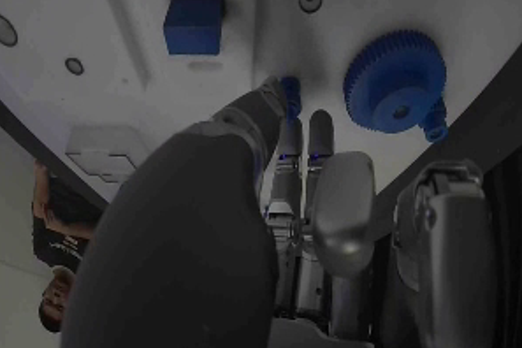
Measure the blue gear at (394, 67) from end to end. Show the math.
Real span: about 4.6 cm
Edge pixels: (394, 32), (394, 132)
Apparent span = 132 - 32 = 100 px
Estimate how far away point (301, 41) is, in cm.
10.8
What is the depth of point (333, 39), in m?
0.106
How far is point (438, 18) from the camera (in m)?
0.083
